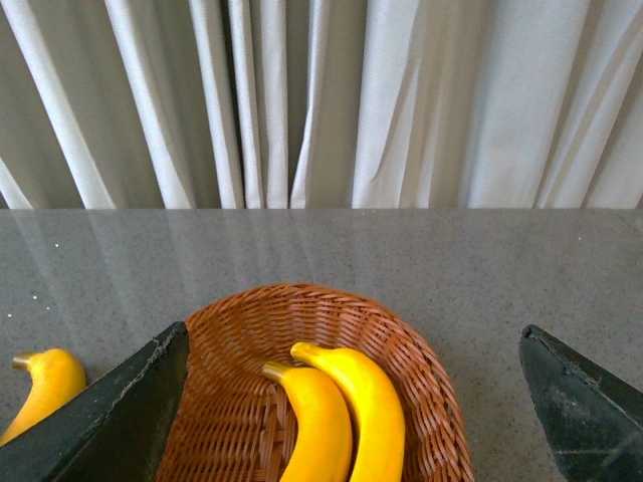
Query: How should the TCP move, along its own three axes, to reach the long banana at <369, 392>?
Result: 0.026 m right, 0.165 m down, 0.120 m forward
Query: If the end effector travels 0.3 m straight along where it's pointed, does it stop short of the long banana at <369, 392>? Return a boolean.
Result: false
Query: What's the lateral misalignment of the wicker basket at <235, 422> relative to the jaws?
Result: 0.078 m left
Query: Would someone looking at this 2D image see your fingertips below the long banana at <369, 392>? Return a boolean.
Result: false
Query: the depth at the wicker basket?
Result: approximately 0.321 m
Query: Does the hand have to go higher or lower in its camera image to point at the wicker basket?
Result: down
